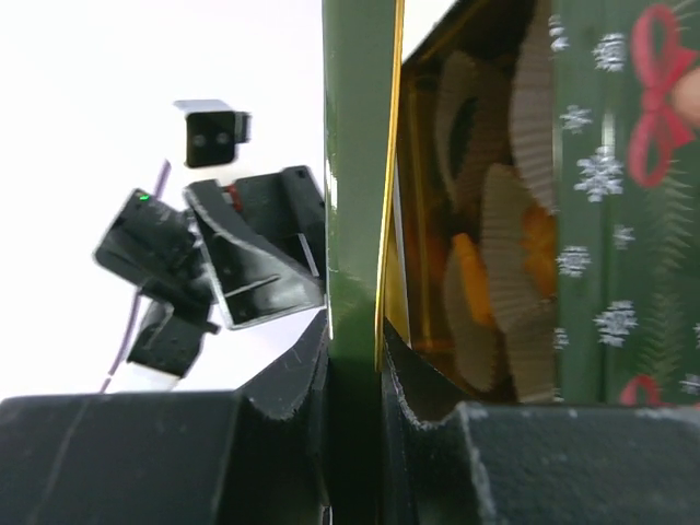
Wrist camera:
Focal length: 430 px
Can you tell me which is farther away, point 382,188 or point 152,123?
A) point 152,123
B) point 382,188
A
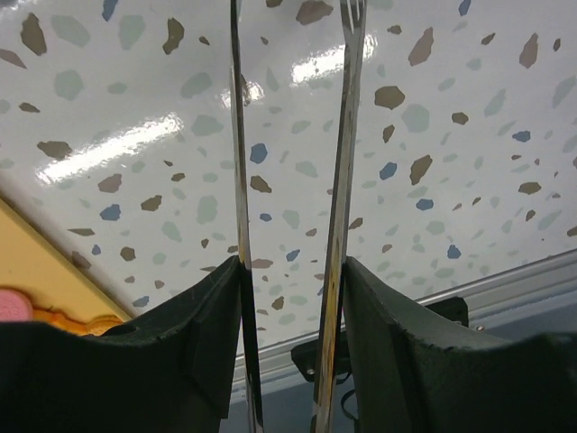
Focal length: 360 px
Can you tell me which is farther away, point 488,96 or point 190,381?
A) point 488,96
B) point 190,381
A
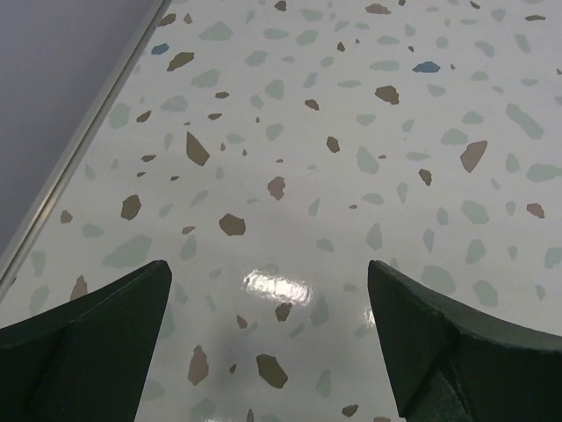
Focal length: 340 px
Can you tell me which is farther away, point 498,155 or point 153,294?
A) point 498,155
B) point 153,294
A
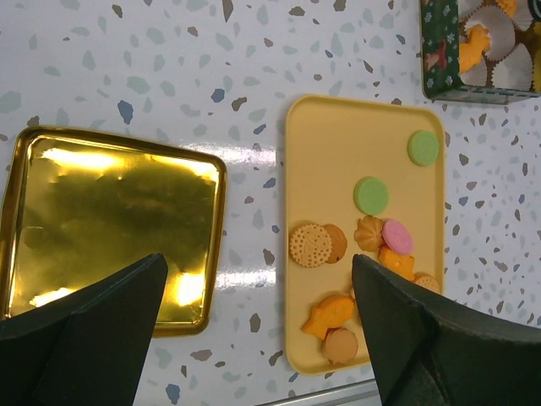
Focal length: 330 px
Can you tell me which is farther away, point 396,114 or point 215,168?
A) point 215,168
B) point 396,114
B
